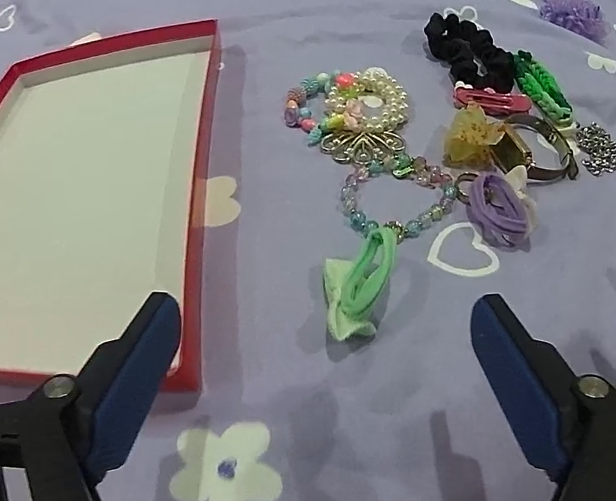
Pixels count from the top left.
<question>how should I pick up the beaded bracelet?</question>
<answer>Grip it gently and lift slowly so the string doesn't snag or snap.</answer>
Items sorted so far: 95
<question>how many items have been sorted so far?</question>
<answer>95 items</answer>
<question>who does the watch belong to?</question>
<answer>Can't tell who owns it from a photo.</answer>
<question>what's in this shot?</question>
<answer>A gripper is over a lavender patterned cloth with a pile of hair ties, bracelets and other accessories beside an empty red-rimmed white tray.</answer>
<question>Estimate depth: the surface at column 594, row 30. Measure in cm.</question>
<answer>33.3</answer>
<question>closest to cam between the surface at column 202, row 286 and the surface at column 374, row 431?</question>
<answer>surface at column 374, row 431</answer>
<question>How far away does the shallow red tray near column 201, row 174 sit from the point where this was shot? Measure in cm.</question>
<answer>23.0</answer>
